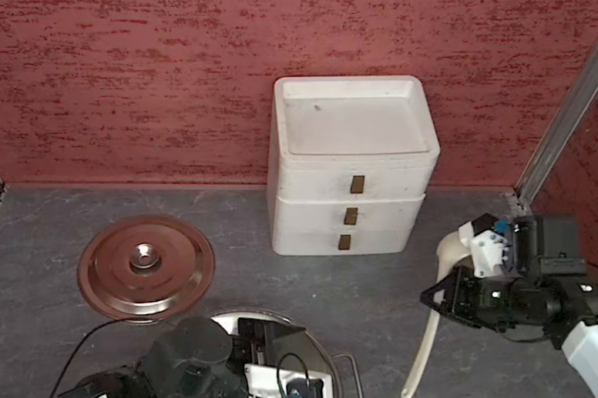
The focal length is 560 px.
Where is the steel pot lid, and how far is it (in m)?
(139, 269), 1.080 m
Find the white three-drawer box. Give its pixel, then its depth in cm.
(351, 160), 93.3 cm
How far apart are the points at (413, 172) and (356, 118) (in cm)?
14.8
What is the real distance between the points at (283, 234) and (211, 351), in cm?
59.0
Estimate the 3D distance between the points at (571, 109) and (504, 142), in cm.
13.9
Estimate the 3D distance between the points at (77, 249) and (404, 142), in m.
0.661
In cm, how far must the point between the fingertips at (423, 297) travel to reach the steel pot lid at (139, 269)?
53.6
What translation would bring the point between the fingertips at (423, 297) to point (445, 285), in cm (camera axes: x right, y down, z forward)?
1.5, -2.1, -4.3
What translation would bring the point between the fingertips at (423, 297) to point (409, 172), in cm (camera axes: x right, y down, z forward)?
2.9, -19.8, 15.7
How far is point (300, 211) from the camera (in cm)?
101.6
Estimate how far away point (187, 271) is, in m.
1.082
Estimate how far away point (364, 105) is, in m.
1.038
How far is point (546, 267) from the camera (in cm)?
60.3
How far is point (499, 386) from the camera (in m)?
0.946
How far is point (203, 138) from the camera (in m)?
1.167
